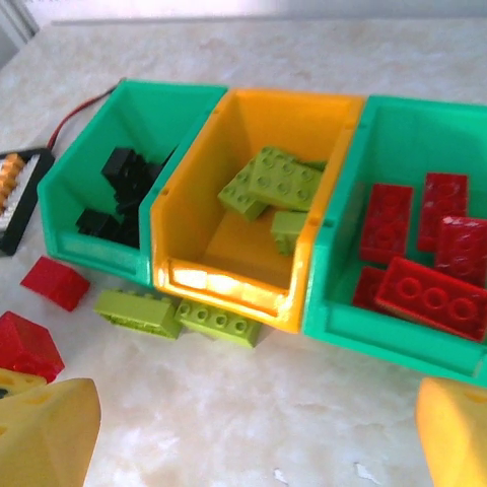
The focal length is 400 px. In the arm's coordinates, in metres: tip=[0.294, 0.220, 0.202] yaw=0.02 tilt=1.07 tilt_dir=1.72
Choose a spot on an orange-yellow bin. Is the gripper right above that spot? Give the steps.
Orange-yellow bin: at (226, 285)
Spot straight below the gripper: (328, 473)
Gap right in the image: about -0.055 m
Gap up in the image: about 0.114 m
Image right, in the arm's axes = (cos(yaw), sin(yaw)) = (cos(0.02), sin(0.02)) = (1.000, 0.020)
Image up, in the arm's axes = (-sin(yaw), cos(yaw)) = (-0.020, 1.000)
Move = gap right * image right + gap up * image up = -0.055 * (1.000, 0.020) + 0.114 * (-0.020, 1.000) = (-0.057, 0.113) m
New position = tip + move = (0.294, 0.220) + (-0.057, 0.113) = (0.237, 0.333) m
Distance to move = sqrt((-0.057)^2 + 0.113^2) = 0.127 m
Lined up (within 0.02 m)? 0.127 >= 0.02, so no
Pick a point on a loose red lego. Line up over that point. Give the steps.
Loose red lego: at (56, 281)
Spot straight below the gripper: (328, 473)
Gap right in the image: about -0.210 m
Gap up in the image: about 0.144 m
Image right, in the arm's axes = (cos(yaw), sin(yaw)) = (cos(0.02), sin(0.02)) = (1.000, 0.020)
Image up, in the arm's axes = (-sin(yaw), cos(yaw)) = (-0.020, 1.000)
Move = gap right * image right + gap up * image up = -0.210 * (1.000, 0.020) + 0.144 * (-0.020, 1.000) = (-0.213, 0.140) m
New position = tip + move = (0.294, 0.220) + (-0.213, 0.140) = (0.081, 0.360) m
Distance to move = sqrt((-0.213)^2 + 0.140^2) = 0.255 m
Already lined up (within 0.02 m)? 0.255 >= 0.02, so no
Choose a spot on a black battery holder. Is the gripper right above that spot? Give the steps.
Black battery holder: at (2, 201)
Spot straight below the gripper: (328, 473)
Gap right in the image: about -0.320 m
Gap up in the image: about 0.263 m
Image right, in the arm's axes = (cos(yaw), sin(yaw)) = (cos(0.02), sin(0.02)) = (1.000, 0.020)
Image up, in the arm's axes = (-sin(yaw), cos(yaw)) = (-0.020, 1.000)
Move = gap right * image right + gap up * image up = -0.320 * (1.000, 0.020) + 0.263 * (-0.020, 1.000) = (-0.325, 0.257) m
New position = tip + move = (0.294, 0.220) + (-0.325, 0.257) = (-0.031, 0.477) m
Distance to move = sqrt((-0.325)^2 + 0.257^2) = 0.414 m
Lined up (within 0.02 m)? 0.414 >= 0.02, so no
